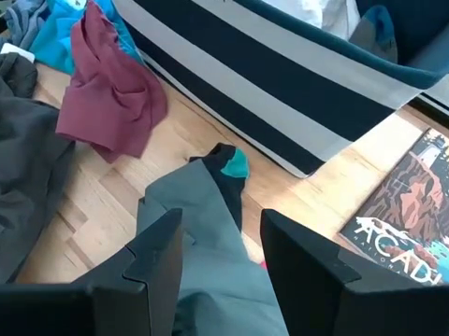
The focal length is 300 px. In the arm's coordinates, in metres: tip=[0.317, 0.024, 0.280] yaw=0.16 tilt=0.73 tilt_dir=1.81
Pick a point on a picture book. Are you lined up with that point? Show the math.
Picture book: pixel (414, 224)
Going straight down, the gripper lands at: (219, 263)
Gap right in the picture ≈ 0.250 m
Gap up in the picture ≈ 0.051 m
Picture right, in the arm's axes = (cos(yaw), sin(yaw)) = (cos(0.16), sin(0.16)) = (0.987, 0.159)
Picture up, in the arm's axes = (-sin(yaw), cos(yaw)) = (-0.159, 0.987)
Move = gap right × picture right + gap up × picture up = 0.250 × (0.987, 0.159) + 0.051 × (-0.159, 0.987) = (0.239, 0.090) m
New position = tip + move = (0.317, 0.024) + (0.239, 0.090) = (0.556, 0.114) m
Length of the move = √(0.239² + 0.090²) = 0.255 m
Lined up (within 0.02 m)? 0.255 ≥ 0.02, so no
